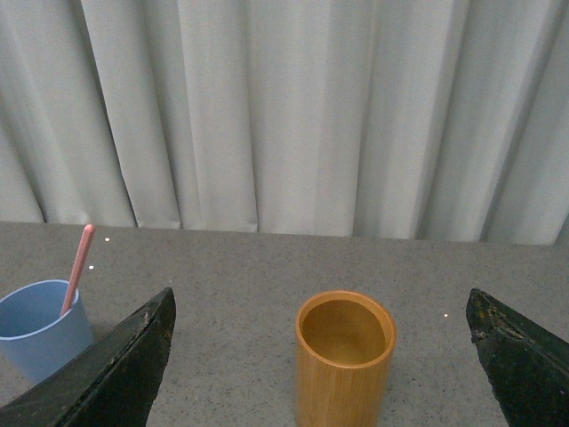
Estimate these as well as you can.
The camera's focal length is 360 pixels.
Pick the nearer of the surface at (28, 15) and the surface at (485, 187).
the surface at (28, 15)
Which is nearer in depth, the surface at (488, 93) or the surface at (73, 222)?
the surface at (488, 93)
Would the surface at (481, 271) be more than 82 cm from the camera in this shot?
no
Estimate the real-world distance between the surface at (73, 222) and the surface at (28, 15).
roughly 34.9 cm
